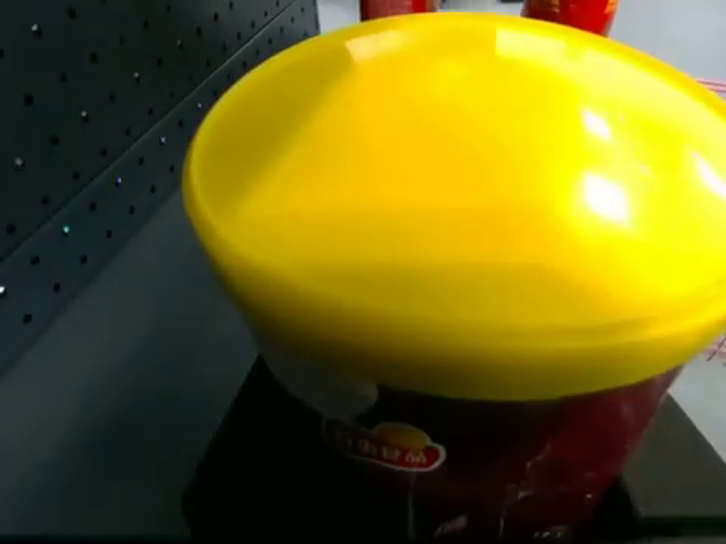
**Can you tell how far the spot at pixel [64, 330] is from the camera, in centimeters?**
29.7 centimeters

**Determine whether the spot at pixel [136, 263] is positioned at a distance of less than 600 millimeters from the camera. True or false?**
true

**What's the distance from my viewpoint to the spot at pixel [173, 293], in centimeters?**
31.1 centimeters

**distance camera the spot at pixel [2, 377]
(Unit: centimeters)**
27.6 centimeters

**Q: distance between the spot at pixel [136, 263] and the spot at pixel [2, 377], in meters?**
0.096 meters

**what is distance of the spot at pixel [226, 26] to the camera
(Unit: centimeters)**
41.3 centimeters

